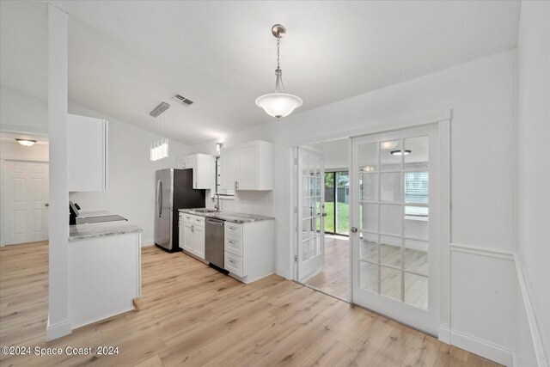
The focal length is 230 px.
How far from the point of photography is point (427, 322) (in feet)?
7.33

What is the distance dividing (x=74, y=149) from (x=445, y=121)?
3.70m

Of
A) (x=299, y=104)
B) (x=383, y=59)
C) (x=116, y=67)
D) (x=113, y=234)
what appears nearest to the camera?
(x=299, y=104)

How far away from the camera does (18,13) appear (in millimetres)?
2387

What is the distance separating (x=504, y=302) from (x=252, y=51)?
10.2ft

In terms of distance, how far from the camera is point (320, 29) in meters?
1.89

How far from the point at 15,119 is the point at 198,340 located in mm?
5218

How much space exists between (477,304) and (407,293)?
57cm

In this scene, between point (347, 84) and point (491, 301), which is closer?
point (491, 301)

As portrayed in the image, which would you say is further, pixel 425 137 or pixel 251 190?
pixel 251 190

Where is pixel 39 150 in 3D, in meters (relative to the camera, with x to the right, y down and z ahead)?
(-6.06, -0.84, 5.88)

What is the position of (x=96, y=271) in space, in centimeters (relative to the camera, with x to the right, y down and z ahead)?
(-190, 93, 243)

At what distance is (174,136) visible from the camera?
5.59m

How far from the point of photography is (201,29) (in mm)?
2105

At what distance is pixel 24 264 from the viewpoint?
13.8ft

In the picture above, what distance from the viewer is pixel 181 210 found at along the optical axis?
498 centimetres

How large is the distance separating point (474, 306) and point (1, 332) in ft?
14.5

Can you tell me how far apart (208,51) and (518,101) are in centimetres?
271

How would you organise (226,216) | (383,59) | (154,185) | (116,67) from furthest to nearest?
(154,185) → (226,216) → (116,67) → (383,59)

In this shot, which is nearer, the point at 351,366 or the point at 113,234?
the point at 351,366

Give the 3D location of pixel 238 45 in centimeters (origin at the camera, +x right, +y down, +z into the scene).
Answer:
(-35, -133, 221)

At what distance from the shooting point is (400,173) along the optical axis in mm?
2434

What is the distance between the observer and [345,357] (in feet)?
6.33
